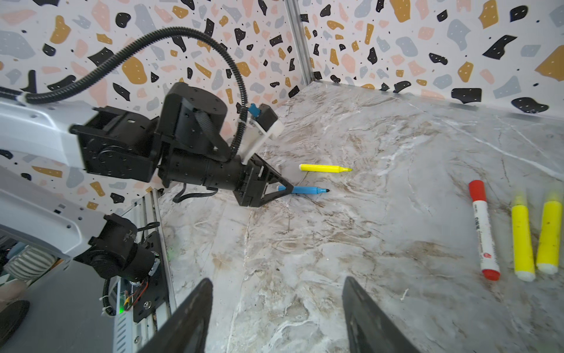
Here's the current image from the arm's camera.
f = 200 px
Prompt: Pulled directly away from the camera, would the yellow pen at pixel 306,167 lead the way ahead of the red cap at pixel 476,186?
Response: yes

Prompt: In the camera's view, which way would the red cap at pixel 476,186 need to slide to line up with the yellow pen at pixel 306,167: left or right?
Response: left

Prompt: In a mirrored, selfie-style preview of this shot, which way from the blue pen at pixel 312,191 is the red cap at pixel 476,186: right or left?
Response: left

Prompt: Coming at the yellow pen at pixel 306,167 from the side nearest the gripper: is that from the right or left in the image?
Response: left

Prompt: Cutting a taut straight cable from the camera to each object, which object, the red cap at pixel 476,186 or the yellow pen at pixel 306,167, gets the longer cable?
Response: the yellow pen

